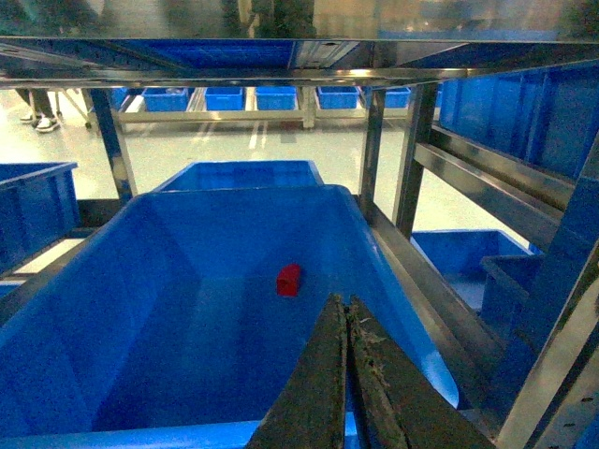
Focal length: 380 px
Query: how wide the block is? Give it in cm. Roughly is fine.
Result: about 4 centimeters
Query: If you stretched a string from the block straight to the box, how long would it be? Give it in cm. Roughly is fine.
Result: about 26 centimeters
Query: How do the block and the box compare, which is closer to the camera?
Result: the box
